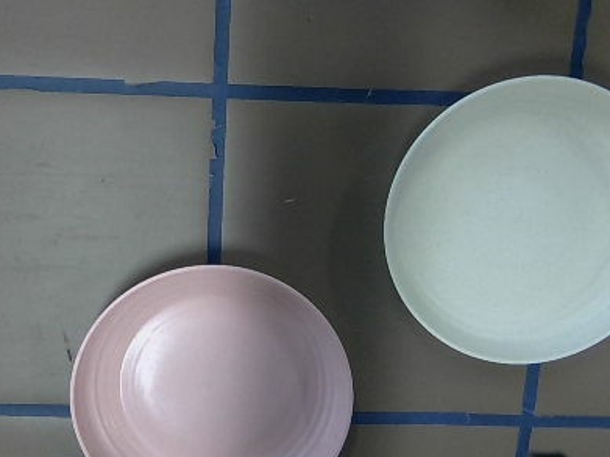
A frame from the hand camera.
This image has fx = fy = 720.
The depth of the spot at pixel x=342, y=2 is 0.48 meters.
The spot at pixel x=350, y=36 is at a depth of 0.49 meters.
Along the camera's viewing axis, the spot at pixel x=553, y=365 is 0.56 meters out.
Seen from the camera, the spot at pixel x=278, y=244 lies at a depth of 0.52 meters.
The spot at pixel x=258, y=130 appears at a camera distance of 0.50 meters.
From the viewpoint of this photo, the spot at pixel x=66, y=414 is 0.54 meters away.
The distance between the lens and the spot at pixel x=595, y=217 is 0.53 meters.
